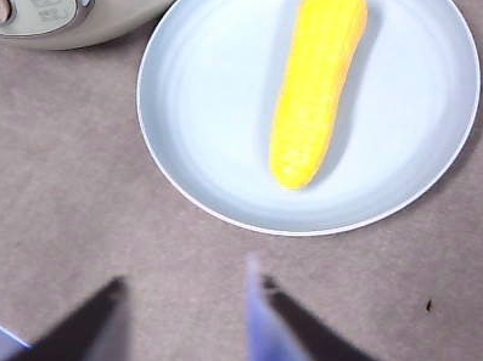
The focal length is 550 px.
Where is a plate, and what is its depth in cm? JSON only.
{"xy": [207, 97], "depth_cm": 36.0}
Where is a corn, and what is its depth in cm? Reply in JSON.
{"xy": [318, 85], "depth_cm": 30.8}
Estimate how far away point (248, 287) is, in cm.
31.3
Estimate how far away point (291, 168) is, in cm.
30.3
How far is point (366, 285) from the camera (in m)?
0.30
